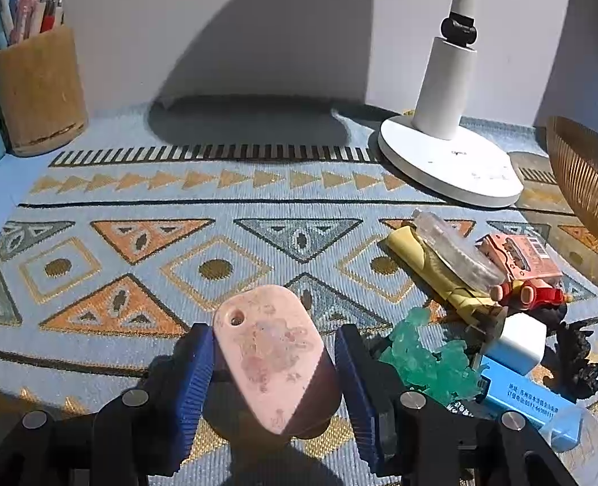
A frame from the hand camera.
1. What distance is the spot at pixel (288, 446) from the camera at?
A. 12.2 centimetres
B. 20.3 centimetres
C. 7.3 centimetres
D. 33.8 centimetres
A
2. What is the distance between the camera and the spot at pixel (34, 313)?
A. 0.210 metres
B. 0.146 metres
B
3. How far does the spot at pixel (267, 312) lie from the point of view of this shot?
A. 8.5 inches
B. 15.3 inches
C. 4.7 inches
C
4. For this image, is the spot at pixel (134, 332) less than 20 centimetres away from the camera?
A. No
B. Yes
B
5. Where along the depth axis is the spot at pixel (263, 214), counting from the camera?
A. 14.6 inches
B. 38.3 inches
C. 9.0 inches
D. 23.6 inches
C
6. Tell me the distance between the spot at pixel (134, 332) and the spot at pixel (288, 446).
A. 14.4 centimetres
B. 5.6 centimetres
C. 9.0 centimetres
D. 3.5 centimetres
C
